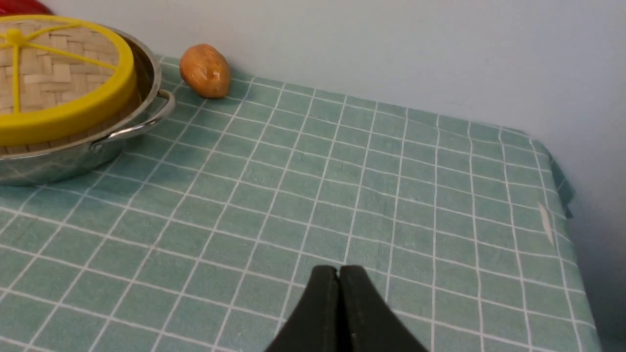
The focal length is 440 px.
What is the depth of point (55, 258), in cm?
42.7
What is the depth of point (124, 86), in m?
0.487
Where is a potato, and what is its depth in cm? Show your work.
Pixel: (205, 71)
Opposite edges: (186, 51), (227, 92)
Span in pixels = √((227 − 186)² + (92 − 51)²) = 58 px
Real span ≈ 8.1 cm
Distance = focal length × real span / span in pixels = 440 × 8.1 / 58 = 61.4 cm
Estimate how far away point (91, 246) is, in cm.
44.1
